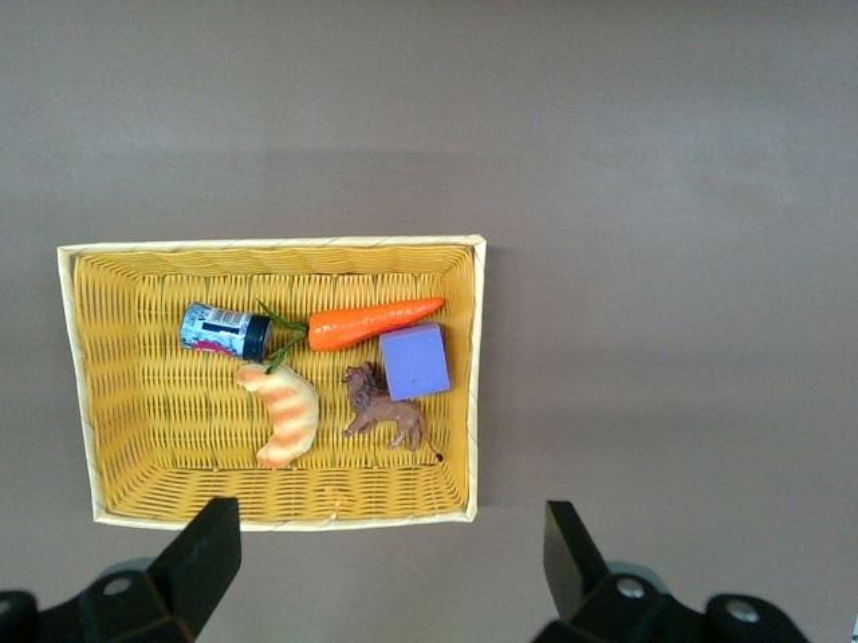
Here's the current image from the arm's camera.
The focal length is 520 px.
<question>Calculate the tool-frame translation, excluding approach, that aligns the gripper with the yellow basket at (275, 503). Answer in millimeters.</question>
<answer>Go 150 millimeters to the left and 172 millimeters down.</answer>
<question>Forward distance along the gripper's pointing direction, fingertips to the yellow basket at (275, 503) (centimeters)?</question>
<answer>Close to 36.3 centimeters.</answer>
